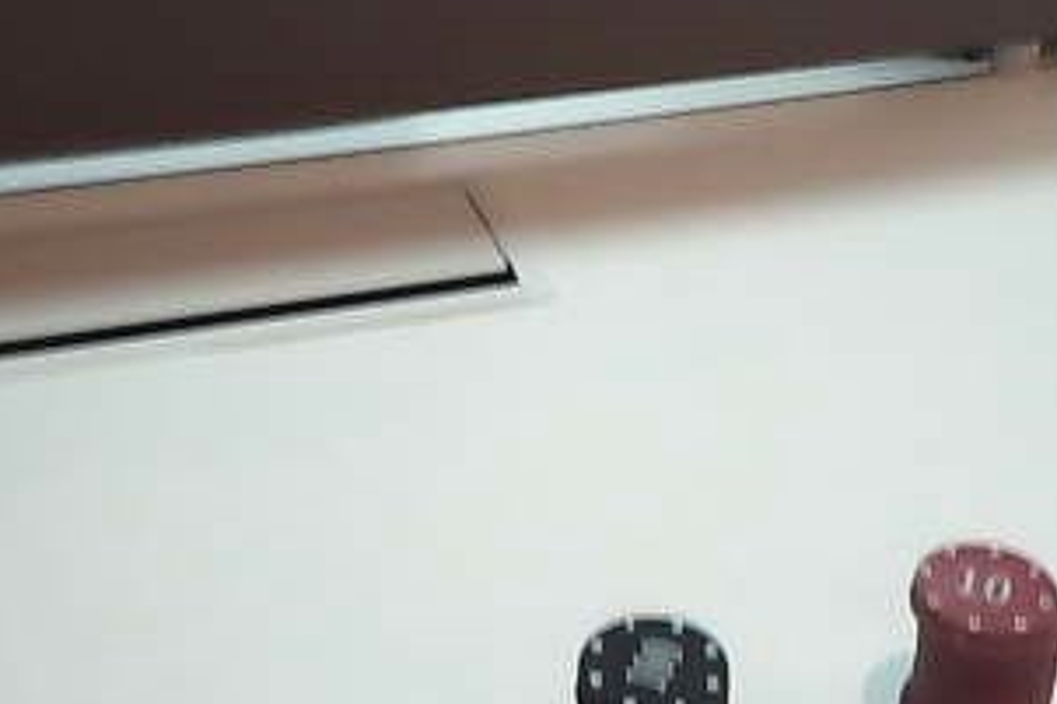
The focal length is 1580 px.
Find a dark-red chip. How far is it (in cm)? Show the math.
Location: (988, 607)
Opposite edges: (918, 654), (1054, 668)
Span in pixels = √((1054 − 918)² + (668 − 654)²) = 137 px
Physical span ≈ 3.5 cm
Depth = focal length × physical span / span in pixels = 1580 × 3.5 / 137 = 40.4 cm
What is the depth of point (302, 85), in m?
0.716
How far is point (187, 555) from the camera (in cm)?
51.3
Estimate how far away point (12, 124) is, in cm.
68.5
